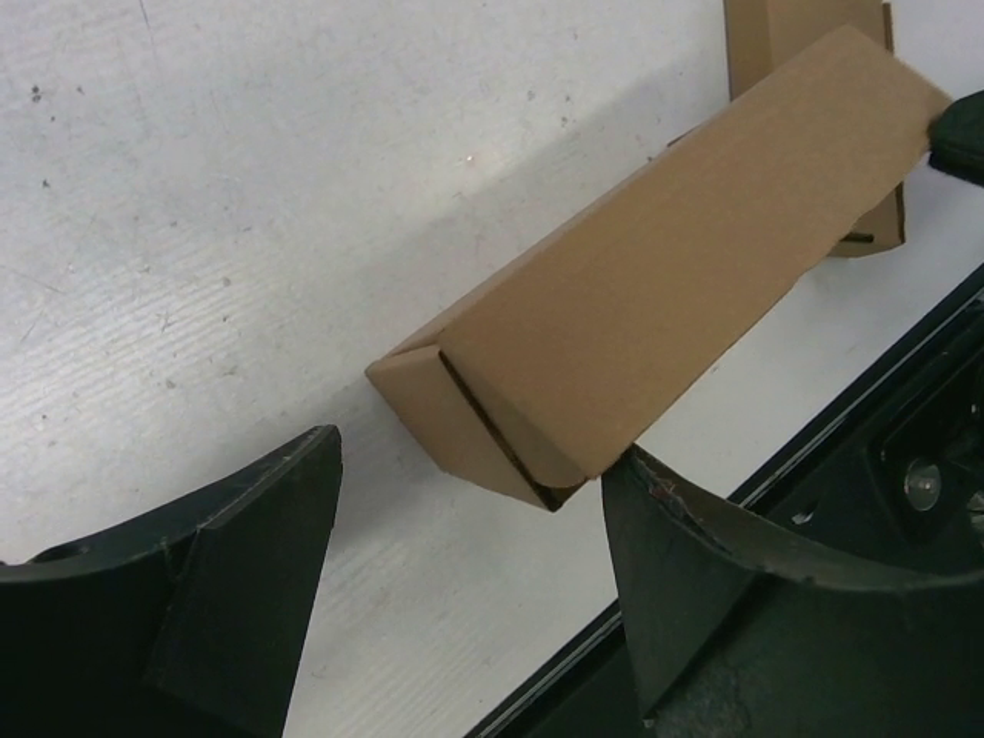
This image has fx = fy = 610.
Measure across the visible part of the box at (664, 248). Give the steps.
True size ≈ 4.8 cm
Edges: (618, 186), (735, 341)
Size in pixels = √((735 - 618)² + (341 - 186)²) = 194 px
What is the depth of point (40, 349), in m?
0.187
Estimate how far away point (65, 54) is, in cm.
19.2
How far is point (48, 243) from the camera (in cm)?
18.9
